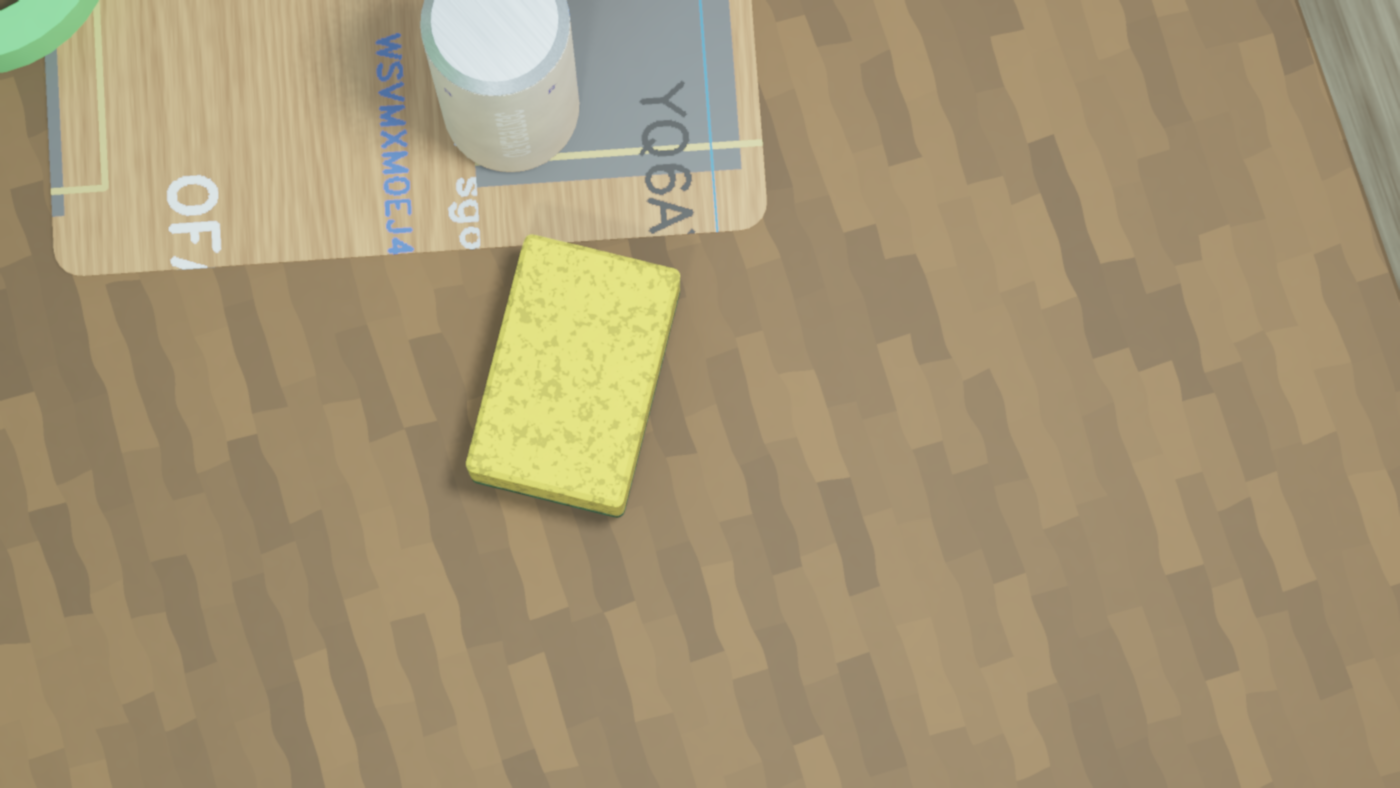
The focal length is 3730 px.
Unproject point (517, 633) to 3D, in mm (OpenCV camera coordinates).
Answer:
(-70, 91, 1424)

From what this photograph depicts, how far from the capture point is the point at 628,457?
1.40m

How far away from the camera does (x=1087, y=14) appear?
1.46m

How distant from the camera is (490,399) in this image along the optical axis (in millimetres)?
1401

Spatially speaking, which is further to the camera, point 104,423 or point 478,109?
point 104,423

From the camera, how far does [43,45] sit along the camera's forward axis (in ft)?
4.74

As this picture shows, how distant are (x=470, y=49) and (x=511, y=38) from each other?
15 mm

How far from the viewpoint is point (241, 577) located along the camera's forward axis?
4.680 feet

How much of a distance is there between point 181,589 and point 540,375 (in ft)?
0.53

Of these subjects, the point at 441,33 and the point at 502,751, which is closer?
the point at 441,33

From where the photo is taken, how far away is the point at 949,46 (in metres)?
1.46

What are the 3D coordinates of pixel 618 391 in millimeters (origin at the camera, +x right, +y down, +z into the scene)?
(-31, -1, 1402)

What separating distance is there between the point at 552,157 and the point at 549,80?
114 millimetres

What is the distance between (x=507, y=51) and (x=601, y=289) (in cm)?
12.3

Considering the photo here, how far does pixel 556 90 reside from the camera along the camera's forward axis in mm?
1357

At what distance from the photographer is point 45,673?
4.659 ft
